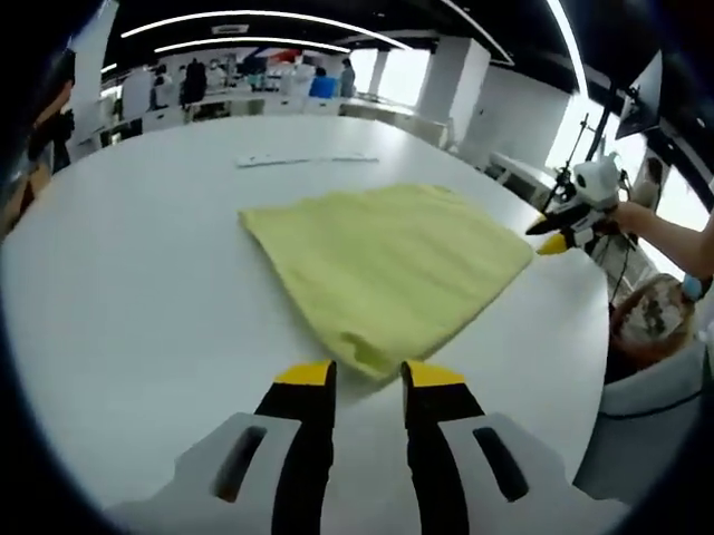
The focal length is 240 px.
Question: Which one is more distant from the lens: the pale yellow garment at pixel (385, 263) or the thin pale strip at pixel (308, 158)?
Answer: the thin pale strip

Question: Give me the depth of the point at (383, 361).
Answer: 14.1 centimeters

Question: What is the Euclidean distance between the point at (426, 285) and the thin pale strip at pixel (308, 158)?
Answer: 32.6 centimeters

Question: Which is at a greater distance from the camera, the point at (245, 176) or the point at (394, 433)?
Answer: the point at (245, 176)

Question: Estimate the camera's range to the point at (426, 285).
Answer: 21.2 centimeters

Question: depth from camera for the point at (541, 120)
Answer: 296.7 centimeters

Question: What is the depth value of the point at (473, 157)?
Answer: 313.3 centimeters

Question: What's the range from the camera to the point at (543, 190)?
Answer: 151.6 centimeters

